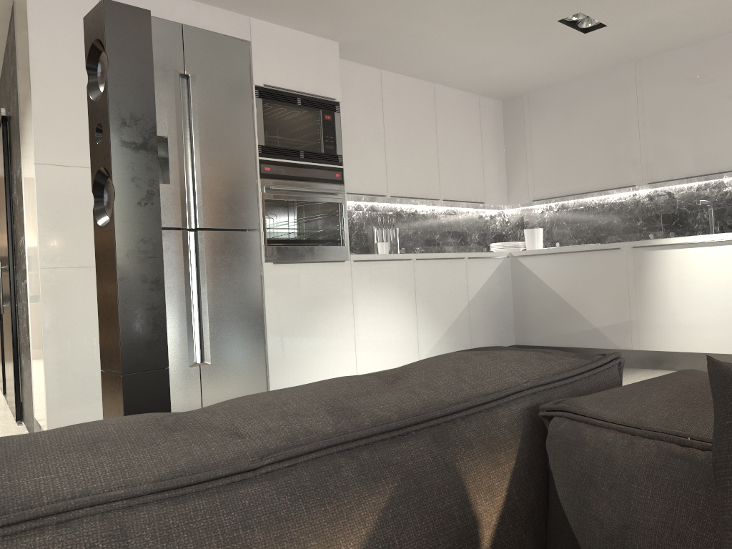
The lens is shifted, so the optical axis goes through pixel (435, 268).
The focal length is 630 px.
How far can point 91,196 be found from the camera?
3224 mm

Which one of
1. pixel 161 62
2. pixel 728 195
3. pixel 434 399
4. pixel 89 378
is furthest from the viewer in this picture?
pixel 728 195

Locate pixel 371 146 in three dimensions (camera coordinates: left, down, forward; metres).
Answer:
(0.50, -0.95, 4.94)

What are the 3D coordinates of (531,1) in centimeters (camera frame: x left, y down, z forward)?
(-60, -167, 394)

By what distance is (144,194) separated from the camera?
1.00 meters

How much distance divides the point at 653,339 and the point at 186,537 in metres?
4.73

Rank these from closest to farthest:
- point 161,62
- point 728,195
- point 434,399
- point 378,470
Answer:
point 378,470, point 434,399, point 161,62, point 728,195

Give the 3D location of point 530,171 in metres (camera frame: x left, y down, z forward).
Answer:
(-0.90, -0.92, 5.98)

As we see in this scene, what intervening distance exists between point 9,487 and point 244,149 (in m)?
3.63

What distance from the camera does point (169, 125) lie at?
3.53 metres

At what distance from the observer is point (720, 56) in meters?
4.74

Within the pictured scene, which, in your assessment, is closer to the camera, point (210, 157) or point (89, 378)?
point (89, 378)

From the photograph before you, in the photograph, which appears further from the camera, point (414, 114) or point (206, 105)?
point (414, 114)

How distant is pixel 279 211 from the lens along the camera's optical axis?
159 inches

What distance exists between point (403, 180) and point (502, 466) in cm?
463

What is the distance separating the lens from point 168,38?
3.55 m

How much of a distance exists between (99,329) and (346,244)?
3.38 metres

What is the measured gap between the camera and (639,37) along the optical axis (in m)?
4.67

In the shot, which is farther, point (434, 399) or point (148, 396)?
point (148, 396)

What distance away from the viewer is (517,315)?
569 centimetres

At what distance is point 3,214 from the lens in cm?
442

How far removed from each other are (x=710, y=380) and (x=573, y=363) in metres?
0.35

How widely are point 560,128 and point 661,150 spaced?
3.29ft
